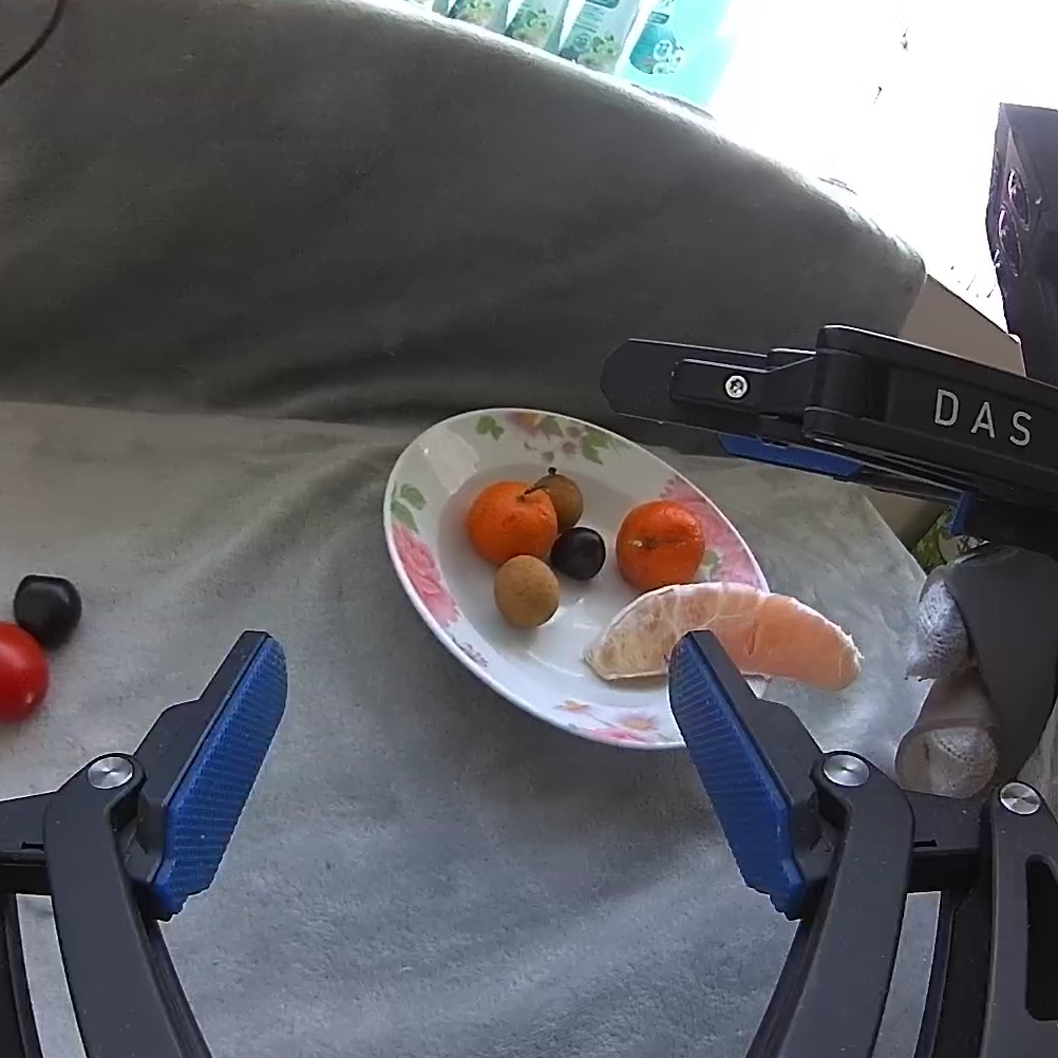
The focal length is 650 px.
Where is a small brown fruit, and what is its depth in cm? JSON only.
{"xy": [529, 594], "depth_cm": 24.5}
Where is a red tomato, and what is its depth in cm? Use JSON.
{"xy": [1, 675], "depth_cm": 14.3}
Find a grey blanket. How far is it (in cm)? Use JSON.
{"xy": [318, 223], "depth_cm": 27.5}
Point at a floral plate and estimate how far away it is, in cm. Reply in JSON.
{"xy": [452, 613], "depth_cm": 22.4}
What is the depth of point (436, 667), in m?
0.231
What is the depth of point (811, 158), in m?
1.188
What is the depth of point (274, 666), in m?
0.112
